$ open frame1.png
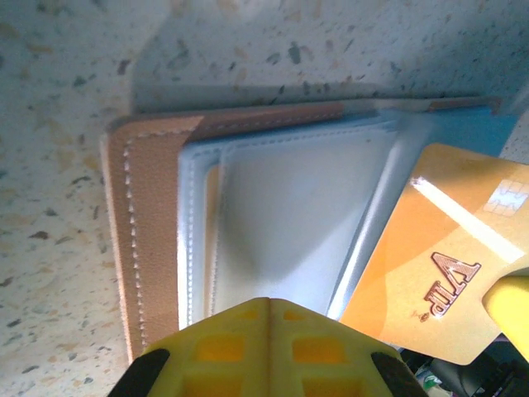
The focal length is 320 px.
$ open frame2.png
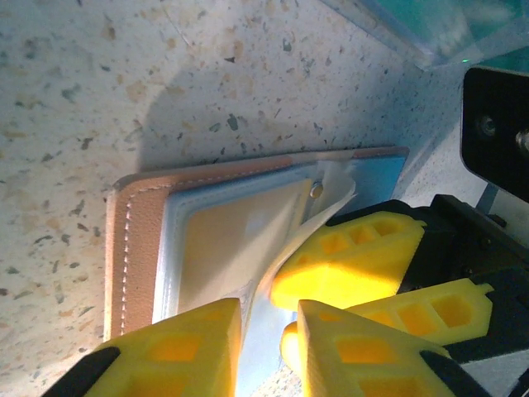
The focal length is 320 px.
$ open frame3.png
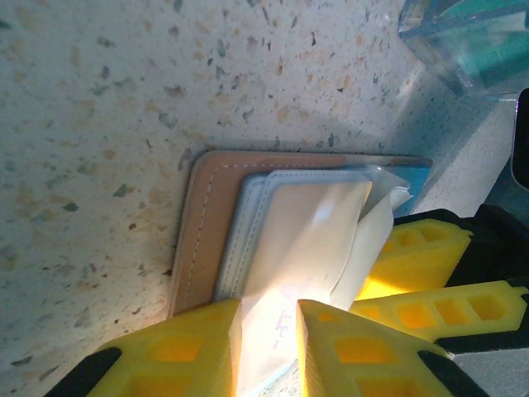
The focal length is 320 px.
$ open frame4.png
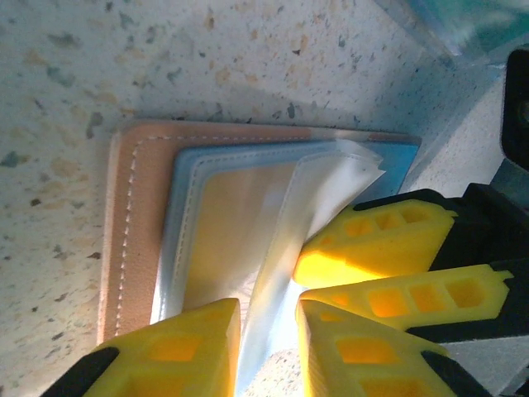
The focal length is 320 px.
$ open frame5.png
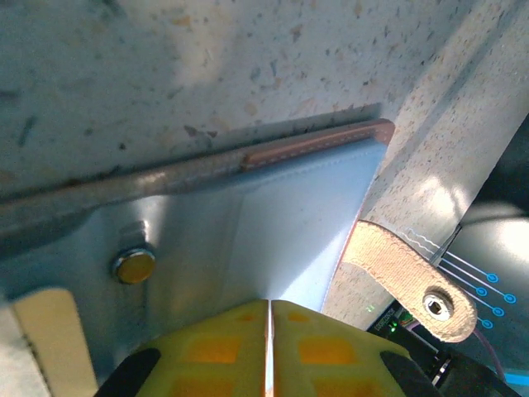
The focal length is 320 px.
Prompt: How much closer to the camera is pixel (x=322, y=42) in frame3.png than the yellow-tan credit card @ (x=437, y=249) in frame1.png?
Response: 1.2 in

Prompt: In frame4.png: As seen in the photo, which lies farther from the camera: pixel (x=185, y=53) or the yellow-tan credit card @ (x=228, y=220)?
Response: the yellow-tan credit card @ (x=228, y=220)

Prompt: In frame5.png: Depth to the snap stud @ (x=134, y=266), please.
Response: 2.0 in

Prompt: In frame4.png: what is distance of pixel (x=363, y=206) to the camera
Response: 5.6 in

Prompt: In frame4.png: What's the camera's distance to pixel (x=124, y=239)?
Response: 2.8 in

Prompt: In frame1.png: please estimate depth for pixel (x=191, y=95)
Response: 2.5 in

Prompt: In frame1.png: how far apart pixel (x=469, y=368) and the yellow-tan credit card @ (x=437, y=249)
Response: 14.1 in

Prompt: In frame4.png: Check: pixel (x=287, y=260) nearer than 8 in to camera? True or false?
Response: true

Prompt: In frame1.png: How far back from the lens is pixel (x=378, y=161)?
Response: 3.9 in

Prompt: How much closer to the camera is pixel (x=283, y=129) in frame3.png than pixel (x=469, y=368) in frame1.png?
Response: 11.1 in

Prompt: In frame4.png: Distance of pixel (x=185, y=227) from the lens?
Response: 3.1 in

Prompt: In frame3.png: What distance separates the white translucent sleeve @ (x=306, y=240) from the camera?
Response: 4.1 in

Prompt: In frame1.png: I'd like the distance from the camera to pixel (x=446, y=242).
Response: 4.3 in

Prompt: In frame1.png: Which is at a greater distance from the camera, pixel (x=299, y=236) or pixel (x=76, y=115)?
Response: pixel (x=299, y=236)

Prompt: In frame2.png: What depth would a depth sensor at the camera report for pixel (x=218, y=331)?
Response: 2.8 in

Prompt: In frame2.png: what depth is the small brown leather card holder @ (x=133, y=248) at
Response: 3.0 in

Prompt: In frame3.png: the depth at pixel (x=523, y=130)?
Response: 4.8 in

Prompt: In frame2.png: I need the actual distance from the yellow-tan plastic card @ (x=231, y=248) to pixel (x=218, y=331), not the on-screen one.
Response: 1.3 in

